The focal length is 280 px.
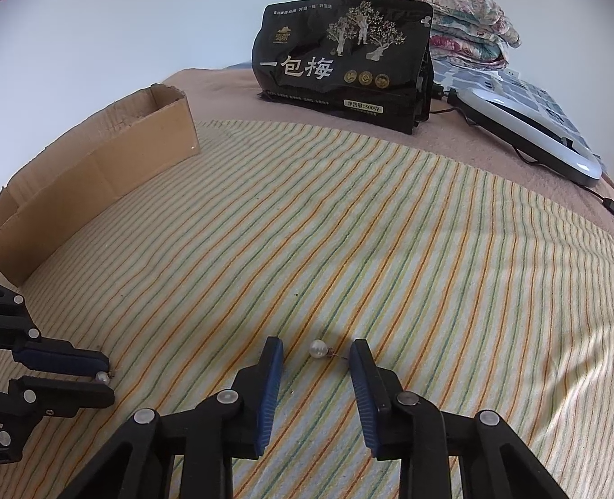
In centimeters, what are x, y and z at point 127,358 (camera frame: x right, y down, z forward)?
(-9.8, 5.7, 11.9)

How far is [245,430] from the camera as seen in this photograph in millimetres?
62

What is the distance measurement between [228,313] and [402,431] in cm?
10.1

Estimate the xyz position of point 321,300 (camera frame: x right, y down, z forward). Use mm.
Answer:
(7, 25, 137)

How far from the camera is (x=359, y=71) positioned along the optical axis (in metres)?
0.26

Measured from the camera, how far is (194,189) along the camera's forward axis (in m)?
0.21

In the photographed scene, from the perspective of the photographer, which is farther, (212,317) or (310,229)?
(310,229)

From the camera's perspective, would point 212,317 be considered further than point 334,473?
Yes

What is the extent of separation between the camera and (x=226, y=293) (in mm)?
143

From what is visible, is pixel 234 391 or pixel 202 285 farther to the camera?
pixel 202 285

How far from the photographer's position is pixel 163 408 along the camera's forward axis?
0.338ft

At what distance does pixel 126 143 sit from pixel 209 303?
17.0cm

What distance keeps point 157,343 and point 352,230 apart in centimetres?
12.8

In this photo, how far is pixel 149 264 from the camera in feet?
0.53

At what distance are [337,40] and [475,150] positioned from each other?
197 millimetres

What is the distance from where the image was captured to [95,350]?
0.12 metres

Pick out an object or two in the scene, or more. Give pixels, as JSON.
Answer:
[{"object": "plain white wall", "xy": [130, 26]}]

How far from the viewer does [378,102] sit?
0.26 metres
